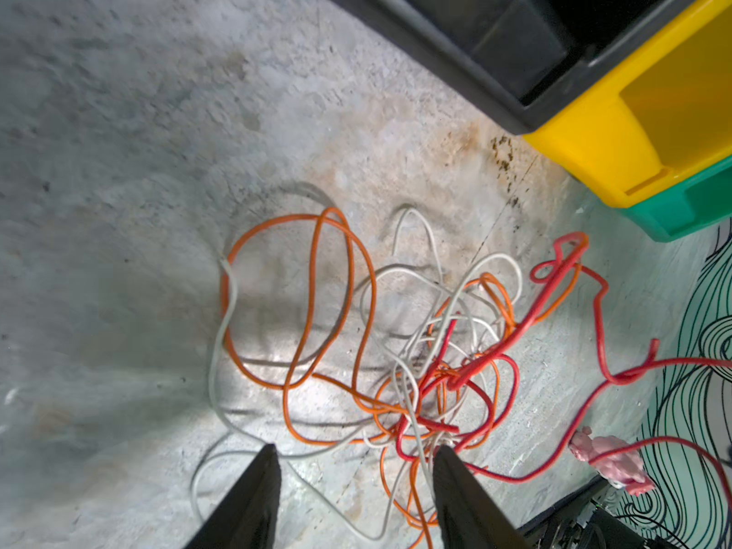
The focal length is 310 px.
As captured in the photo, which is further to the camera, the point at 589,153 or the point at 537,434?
the point at 537,434

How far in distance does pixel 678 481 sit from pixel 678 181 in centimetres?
70.1

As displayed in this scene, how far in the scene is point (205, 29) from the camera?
0.263 feet

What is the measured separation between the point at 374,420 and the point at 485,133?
14.0 centimetres

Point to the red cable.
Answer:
(602,333)

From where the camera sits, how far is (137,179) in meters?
0.078

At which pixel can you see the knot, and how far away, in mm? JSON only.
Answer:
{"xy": [436, 395], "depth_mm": 177}

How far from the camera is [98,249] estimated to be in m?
0.077

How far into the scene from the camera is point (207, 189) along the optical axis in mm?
88

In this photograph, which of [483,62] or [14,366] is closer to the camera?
[14,366]

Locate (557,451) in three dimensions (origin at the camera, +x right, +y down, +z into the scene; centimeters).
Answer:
(20.2, 17.5, 32.7)

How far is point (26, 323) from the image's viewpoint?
71mm

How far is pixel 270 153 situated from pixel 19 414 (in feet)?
0.302

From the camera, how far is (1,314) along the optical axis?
0.069 m

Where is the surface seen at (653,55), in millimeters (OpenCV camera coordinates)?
(89, -64, 101)

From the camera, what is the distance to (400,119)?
0.122m

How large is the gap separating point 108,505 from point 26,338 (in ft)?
0.180

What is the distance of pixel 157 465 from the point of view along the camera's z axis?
0.096 metres

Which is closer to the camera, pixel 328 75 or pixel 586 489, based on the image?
pixel 328 75
